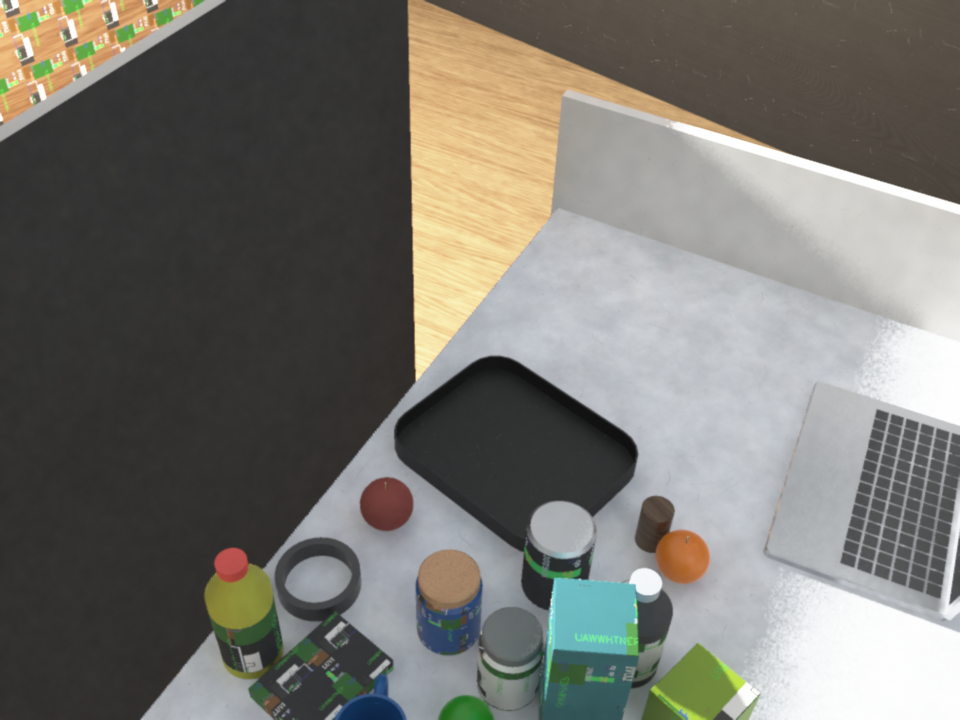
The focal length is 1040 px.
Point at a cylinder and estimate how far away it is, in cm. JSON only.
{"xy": [653, 522], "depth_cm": 116.1}
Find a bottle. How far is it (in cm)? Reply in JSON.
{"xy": [243, 616], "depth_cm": 99.4}
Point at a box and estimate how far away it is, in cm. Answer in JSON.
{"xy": [321, 673], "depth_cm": 106.1}
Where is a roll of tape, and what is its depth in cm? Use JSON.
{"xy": [311, 551], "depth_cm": 117.6}
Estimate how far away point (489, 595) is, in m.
1.155
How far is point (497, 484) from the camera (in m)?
1.262
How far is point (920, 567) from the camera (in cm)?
118.3
